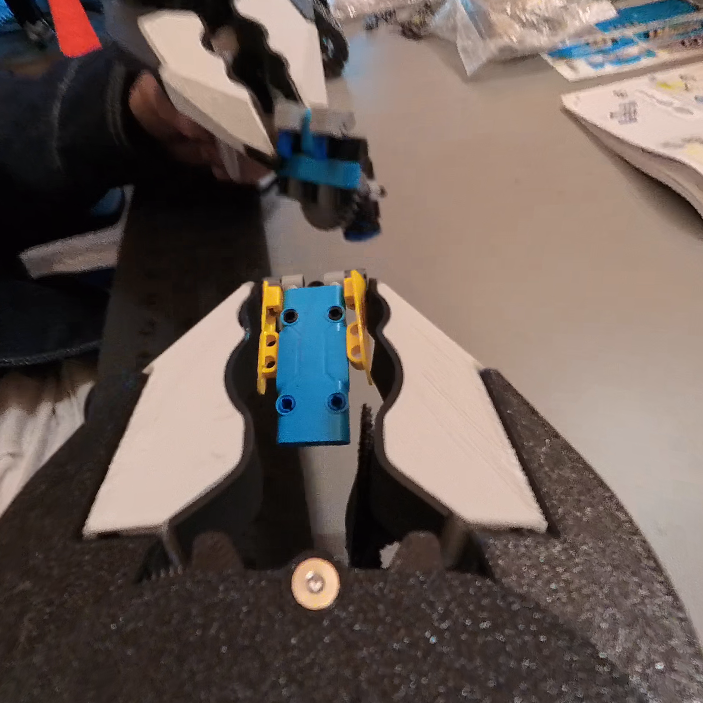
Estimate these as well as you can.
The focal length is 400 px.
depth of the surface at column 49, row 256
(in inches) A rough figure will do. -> 14 in
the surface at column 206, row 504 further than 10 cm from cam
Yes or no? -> No
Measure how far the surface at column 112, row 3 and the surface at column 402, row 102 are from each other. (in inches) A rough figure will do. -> 11 in
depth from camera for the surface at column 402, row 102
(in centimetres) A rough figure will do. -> 37 cm
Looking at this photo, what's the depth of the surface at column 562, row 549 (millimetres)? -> 64 mm
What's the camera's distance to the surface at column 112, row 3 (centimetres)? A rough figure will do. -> 17 cm
